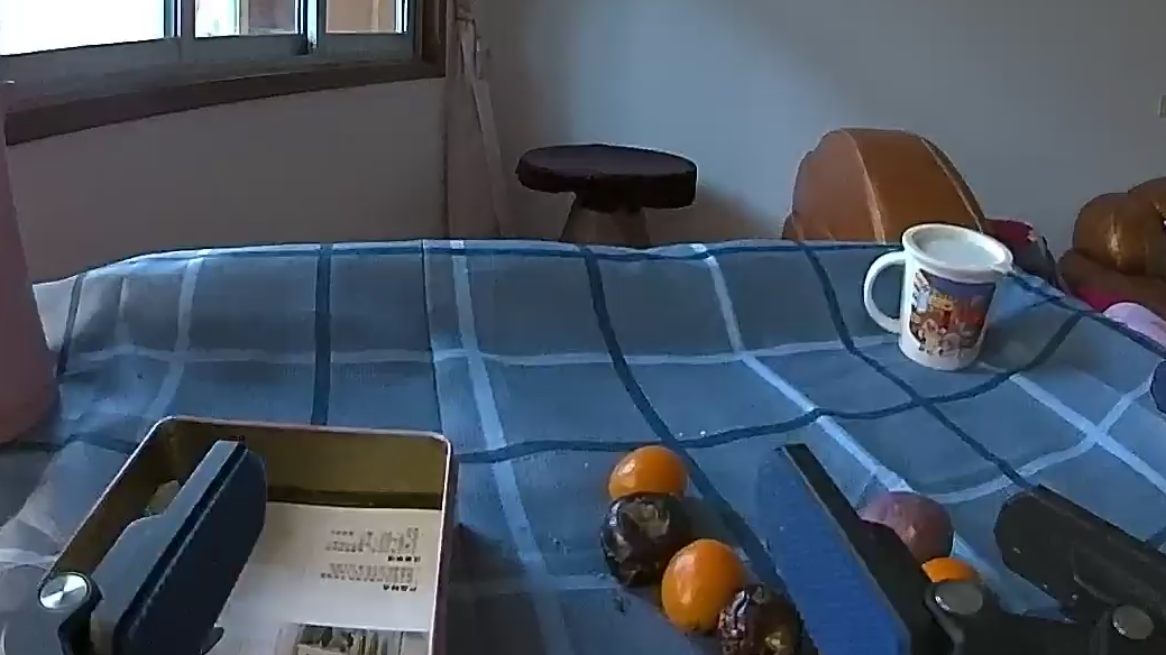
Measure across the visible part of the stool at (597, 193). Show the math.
Real size: about 53.7 cm
Edges: (532, 189), (693, 200)
Size in the image = sqrt((693 - 532)^2 + (200 - 189)^2) = 161 px
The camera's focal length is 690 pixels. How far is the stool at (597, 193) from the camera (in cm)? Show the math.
Depth = focal length * real size / size in the image = 690 * 53.7 / 161 = 230.1 cm
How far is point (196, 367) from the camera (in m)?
0.432
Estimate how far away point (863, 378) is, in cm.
46.6
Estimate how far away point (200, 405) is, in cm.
39.9
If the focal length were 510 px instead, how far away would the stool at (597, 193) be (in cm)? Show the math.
Depth = focal length * real size / size in the image = 510 * 53.7 / 161 = 170.1 cm
